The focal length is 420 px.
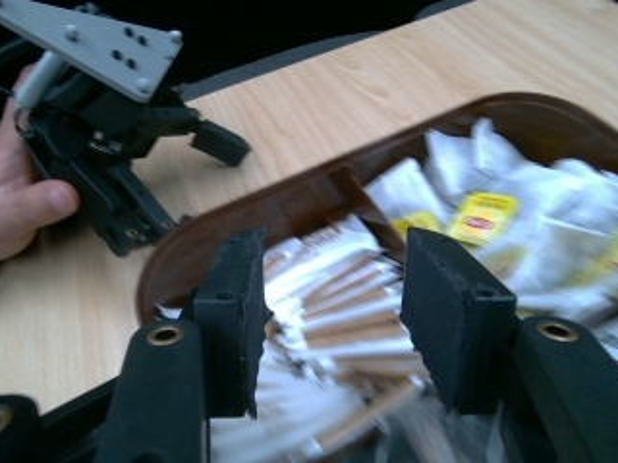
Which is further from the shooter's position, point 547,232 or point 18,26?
point 547,232

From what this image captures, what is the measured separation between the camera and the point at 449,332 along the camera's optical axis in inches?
2.95

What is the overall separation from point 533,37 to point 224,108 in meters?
0.28

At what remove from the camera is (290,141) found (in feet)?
1.10

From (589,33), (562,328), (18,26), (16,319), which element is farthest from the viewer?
(589,33)

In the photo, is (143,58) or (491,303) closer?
(491,303)

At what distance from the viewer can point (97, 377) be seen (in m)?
0.24

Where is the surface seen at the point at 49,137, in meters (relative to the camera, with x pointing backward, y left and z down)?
(-0.212, 0.134, -0.048)

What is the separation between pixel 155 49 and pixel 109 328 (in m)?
0.17

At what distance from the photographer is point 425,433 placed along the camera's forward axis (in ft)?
0.50

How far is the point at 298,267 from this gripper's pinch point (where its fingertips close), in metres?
0.10

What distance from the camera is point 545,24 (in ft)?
1.29

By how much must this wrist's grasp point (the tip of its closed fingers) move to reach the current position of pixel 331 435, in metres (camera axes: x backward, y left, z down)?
(-0.045, -0.002, 0.070)

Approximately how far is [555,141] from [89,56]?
249mm

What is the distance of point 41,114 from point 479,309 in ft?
0.77

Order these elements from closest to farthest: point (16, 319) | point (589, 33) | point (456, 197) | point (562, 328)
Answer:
point (562, 328), point (456, 197), point (16, 319), point (589, 33)

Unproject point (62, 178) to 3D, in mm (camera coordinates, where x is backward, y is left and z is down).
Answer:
(-222, 133, -29)

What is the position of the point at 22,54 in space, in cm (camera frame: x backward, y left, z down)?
(-22.6, 15.9, -9.8)

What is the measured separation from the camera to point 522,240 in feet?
0.65

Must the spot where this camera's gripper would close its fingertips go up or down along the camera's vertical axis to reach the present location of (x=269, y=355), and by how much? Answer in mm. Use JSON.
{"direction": "down", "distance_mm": 47}

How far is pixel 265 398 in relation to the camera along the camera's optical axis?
168 mm

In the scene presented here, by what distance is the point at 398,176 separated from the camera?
239 millimetres

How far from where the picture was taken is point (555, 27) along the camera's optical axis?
0.39 meters

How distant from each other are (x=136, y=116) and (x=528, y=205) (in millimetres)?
206

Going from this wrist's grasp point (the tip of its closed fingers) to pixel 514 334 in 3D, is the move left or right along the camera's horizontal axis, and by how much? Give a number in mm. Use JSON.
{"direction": "right", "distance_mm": 28}

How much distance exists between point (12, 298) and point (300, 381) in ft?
0.73
